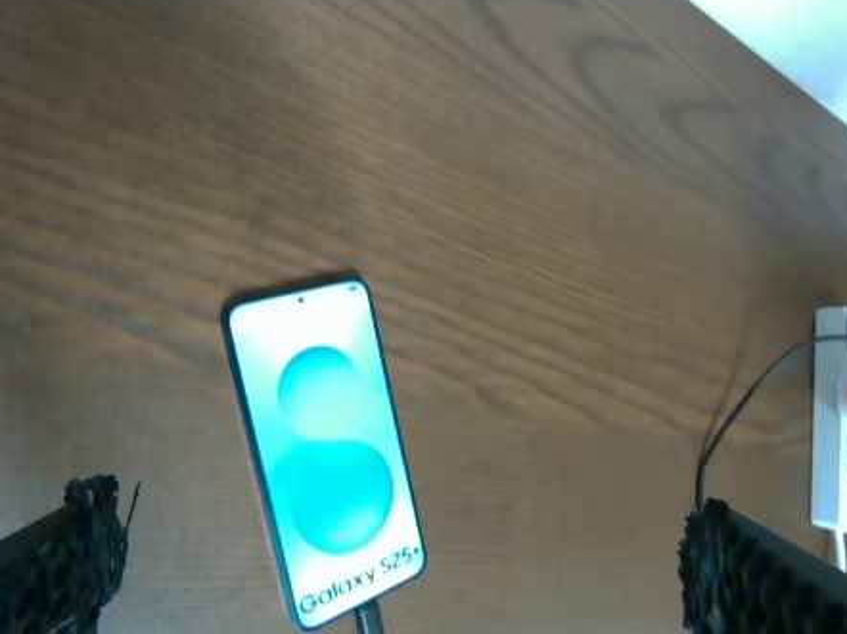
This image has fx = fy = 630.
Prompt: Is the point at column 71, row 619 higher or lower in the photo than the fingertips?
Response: Lower.

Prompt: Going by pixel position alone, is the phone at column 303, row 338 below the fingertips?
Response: No.

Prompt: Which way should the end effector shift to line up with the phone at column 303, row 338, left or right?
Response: Left.

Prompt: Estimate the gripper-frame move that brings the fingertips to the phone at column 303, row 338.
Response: 4.7 centimeters left / 6.4 centimeters down / 18.9 centimeters forward.

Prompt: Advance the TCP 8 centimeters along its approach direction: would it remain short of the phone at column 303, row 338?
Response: Yes.

